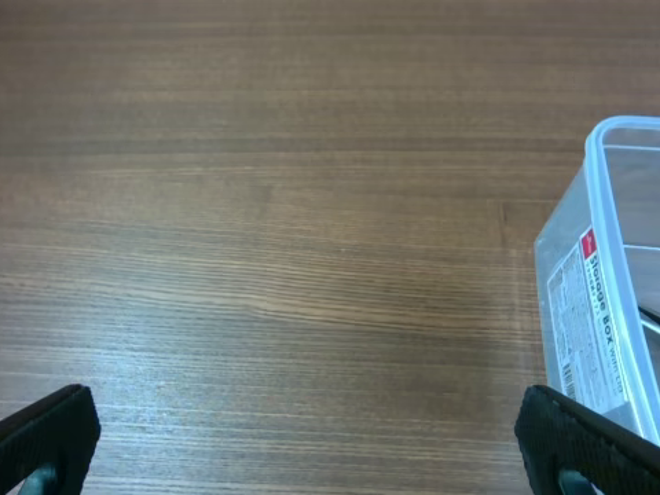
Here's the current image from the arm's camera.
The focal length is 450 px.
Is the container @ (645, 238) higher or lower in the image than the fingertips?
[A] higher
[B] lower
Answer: [A] higher
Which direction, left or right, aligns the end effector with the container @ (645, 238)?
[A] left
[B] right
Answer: [B] right
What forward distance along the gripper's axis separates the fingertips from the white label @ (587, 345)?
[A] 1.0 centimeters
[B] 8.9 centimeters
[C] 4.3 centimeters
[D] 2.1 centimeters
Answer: [B] 8.9 centimeters
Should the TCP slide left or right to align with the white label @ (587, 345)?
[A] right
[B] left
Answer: [A] right
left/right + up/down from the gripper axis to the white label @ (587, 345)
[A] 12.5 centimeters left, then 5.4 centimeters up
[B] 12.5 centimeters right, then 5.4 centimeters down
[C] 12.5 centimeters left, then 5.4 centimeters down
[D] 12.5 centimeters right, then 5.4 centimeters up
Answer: [B] 12.5 centimeters right, then 5.4 centimeters down
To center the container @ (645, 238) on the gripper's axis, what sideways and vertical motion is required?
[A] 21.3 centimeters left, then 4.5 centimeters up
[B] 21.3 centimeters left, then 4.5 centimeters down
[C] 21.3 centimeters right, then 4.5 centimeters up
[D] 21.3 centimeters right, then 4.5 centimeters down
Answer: [D] 21.3 centimeters right, then 4.5 centimeters down
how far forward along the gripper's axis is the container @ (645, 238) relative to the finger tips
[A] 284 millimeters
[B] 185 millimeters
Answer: [B] 185 millimeters
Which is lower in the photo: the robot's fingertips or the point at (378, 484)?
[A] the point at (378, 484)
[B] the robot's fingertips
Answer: [A] the point at (378, 484)
